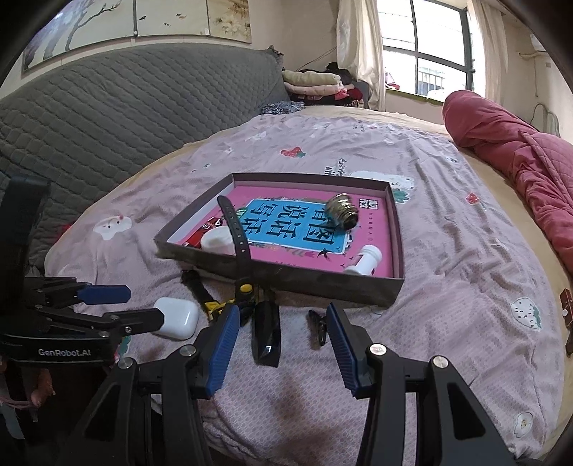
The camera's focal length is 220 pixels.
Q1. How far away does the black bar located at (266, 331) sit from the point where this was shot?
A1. 18.1 cm

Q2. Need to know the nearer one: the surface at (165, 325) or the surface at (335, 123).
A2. the surface at (165, 325)

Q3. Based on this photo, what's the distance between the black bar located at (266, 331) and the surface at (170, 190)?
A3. 39.4 cm

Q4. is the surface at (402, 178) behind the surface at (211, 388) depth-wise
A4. yes

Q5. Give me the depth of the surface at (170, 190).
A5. 42.4 cm

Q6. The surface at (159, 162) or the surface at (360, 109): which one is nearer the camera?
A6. the surface at (159, 162)

